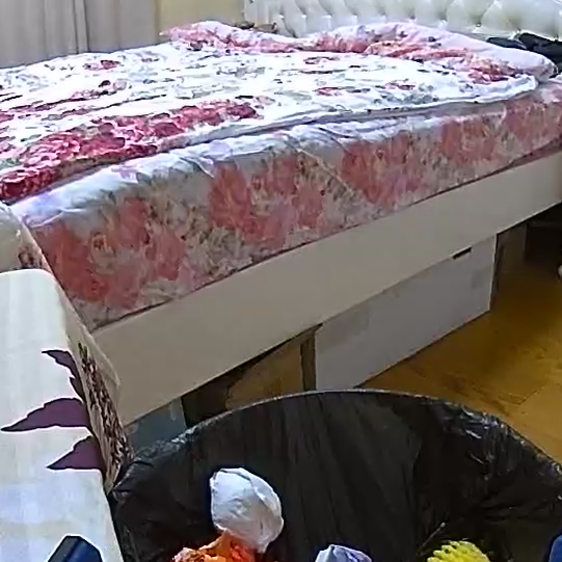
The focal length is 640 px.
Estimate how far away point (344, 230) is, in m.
1.11
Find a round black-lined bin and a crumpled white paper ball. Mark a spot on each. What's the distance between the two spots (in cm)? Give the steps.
Round black-lined bin: pixel (534, 499), depth ≈ 37.0 cm
Crumpled white paper ball: pixel (245, 506), depth ≈ 39.8 cm
Difference in the image plane ≈ 17.8 cm
Depth difference = 39.8 − 37.0 = 2.8 cm
Distance = √(difference in the image plane² + depth difference²) = √(17.8² + 2.8²) = 18.0 cm
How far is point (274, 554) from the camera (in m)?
0.41
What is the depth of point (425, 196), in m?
1.24
